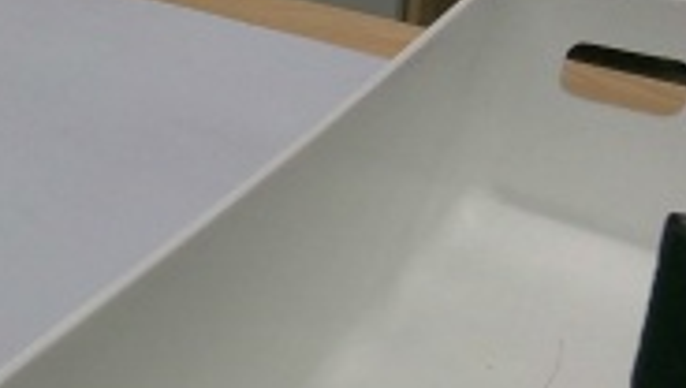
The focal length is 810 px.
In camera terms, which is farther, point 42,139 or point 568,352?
point 42,139

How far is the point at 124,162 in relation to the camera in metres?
0.366

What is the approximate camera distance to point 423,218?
31.2 centimetres

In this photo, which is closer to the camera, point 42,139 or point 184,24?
point 42,139

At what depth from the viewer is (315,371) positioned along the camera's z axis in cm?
26.0

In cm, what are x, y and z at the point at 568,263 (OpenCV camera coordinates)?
(8.0, 2.5, 32.3)

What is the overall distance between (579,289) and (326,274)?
0.109 metres

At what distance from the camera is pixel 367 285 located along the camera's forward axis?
281mm

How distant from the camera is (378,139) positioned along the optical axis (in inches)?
9.75

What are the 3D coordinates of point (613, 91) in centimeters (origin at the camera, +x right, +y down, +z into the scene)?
(14.3, -5.6, 48.3)

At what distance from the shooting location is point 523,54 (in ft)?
1.032

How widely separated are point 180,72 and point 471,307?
22.3 centimetres

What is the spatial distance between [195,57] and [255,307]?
27.9 centimetres

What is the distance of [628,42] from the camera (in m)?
0.301

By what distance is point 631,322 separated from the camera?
0.981 ft

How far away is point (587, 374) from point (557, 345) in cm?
1.4

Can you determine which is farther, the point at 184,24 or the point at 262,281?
the point at 184,24

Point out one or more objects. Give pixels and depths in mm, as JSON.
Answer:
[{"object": "white bin", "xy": [344, 360], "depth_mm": 271}]
